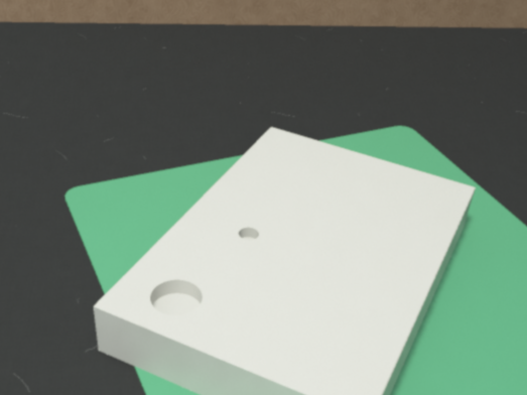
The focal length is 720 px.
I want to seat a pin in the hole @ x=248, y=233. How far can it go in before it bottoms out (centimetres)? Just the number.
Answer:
0.7
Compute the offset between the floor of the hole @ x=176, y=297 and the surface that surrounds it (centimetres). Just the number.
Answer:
1.0
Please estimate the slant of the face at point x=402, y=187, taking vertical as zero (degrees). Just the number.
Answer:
90
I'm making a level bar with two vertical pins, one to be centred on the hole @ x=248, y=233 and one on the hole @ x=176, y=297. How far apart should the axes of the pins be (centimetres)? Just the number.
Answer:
6.5
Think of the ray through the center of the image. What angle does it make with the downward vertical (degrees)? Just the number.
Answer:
55
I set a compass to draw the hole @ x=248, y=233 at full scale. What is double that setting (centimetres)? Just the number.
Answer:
1.2
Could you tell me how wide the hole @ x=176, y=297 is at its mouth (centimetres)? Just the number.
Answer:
2.6
